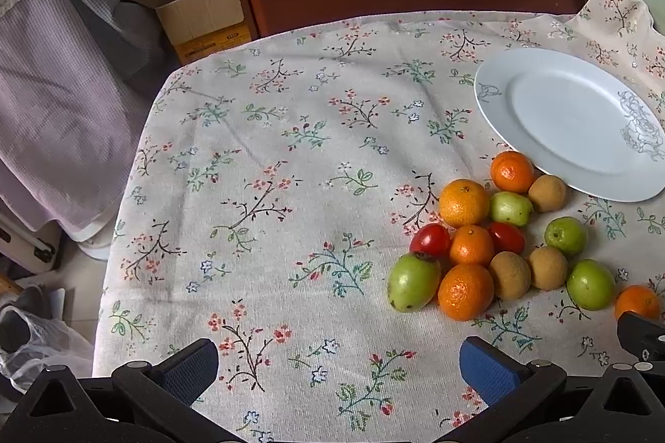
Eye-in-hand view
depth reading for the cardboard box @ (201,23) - 17.4 in
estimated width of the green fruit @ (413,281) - 1.1 in
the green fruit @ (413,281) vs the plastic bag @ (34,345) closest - the green fruit
